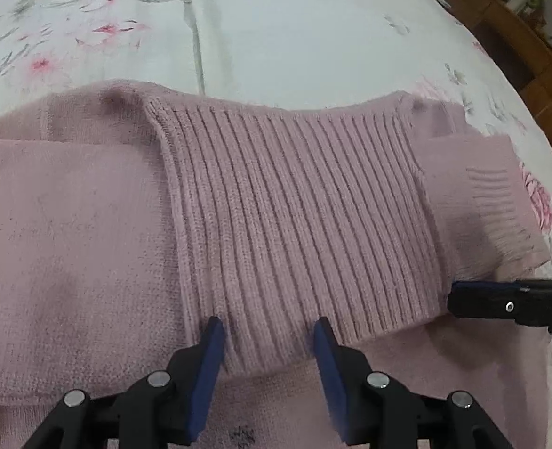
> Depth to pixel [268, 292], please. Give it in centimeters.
About 12.4 centimeters
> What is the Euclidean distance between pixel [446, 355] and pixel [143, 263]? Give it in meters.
About 0.178 meters
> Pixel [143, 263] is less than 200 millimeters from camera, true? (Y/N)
Y
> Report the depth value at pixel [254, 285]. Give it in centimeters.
About 12.3 centimeters
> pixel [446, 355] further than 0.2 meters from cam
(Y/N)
N
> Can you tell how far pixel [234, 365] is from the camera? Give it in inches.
About 4.3 inches
